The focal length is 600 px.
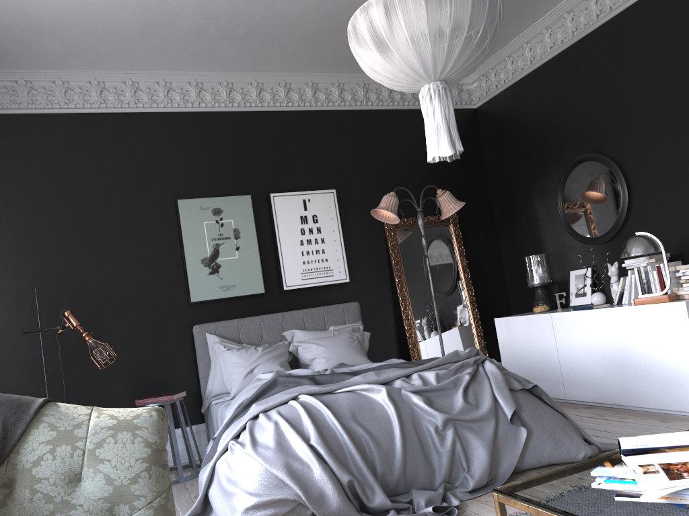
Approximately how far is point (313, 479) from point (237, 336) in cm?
289

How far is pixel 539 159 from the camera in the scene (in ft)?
21.8

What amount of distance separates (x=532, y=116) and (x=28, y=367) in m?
5.75

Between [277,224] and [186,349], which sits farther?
[277,224]

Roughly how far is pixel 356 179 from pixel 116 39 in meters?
2.84

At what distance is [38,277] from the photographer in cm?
553

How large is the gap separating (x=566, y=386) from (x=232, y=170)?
13.2 ft

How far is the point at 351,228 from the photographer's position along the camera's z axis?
6.75 m

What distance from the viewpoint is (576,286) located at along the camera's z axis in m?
6.26

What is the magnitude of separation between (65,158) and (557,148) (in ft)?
16.4

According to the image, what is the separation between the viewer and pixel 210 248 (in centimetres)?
609

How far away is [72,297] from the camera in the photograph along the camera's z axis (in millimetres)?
5614

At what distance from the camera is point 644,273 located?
16.7ft

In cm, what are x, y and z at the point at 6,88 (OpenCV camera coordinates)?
(-317, -171, 560)

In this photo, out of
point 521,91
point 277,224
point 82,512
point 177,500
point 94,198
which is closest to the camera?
point 82,512

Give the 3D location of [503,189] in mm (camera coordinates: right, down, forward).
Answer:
(1943, -988, 7283)

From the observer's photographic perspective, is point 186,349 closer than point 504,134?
Yes

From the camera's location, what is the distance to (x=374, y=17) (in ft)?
9.08

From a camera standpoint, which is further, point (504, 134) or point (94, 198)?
point (504, 134)

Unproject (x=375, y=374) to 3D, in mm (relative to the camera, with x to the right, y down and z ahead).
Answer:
(215, 734, 4181)

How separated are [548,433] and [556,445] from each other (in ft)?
0.28

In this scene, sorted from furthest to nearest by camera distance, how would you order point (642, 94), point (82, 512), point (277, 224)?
point (277, 224) → point (642, 94) → point (82, 512)

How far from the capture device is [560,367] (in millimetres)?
5759
